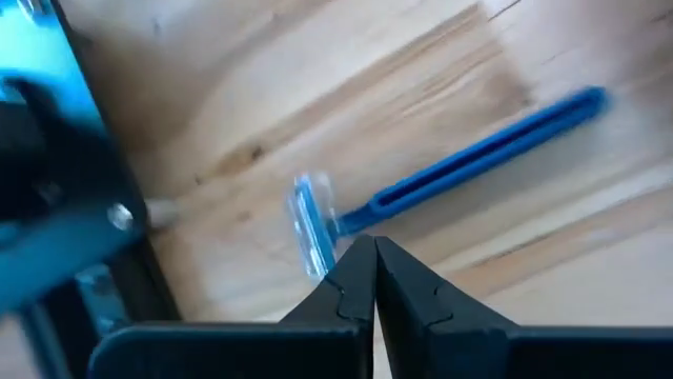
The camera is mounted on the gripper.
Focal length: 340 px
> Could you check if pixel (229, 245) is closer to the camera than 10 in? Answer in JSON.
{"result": true}
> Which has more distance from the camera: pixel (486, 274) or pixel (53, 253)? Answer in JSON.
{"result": "pixel (53, 253)"}
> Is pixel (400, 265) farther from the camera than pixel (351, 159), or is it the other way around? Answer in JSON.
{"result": "pixel (351, 159)"}
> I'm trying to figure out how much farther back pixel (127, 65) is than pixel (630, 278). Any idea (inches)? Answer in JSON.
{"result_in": 2.1}
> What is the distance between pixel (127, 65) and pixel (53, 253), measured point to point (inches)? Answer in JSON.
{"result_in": 4.0}
